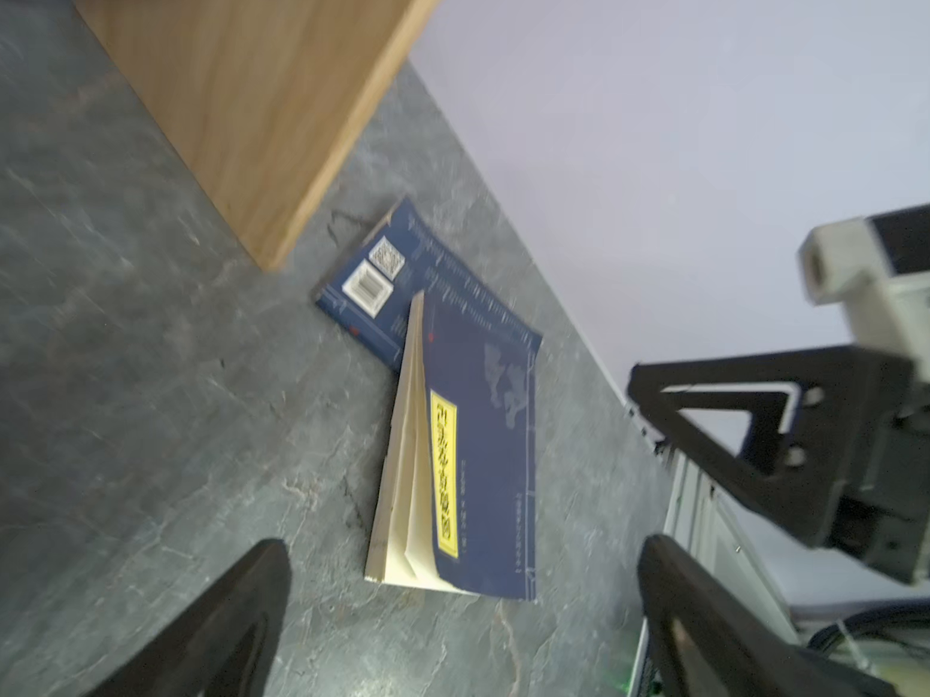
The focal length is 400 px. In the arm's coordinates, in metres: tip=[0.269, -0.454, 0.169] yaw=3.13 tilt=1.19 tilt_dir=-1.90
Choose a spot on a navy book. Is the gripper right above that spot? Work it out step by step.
Navy book: at (399, 264)
Spot straight below the gripper: (257, 605)
Error right in the image ≈ 0.045 m
Error up in the image ≈ 0.218 m
Image right, in the arm's axes = (cos(yaw), sin(yaw)) = (cos(3.13), sin(3.13)) = (-1.000, 0.012)
Image up, in the arm's axes = (-sin(yaw), cos(yaw)) = (-0.012, -1.000)
Move = error right × image right + error up × image up = 0.045 × (-1.000, 0.012) + 0.218 × (-0.012, -1.000) = (-0.048, -0.217) m
New position = tip + move = (0.269, -0.454) + (-0.048, -0.217) = (0.221, -0.671) m
Length of the move = √((-0.048)² + (-0.217)²) = 0.222 m
Lined up (within 0.02 m)? 0.222 ≥ 0.02, so no
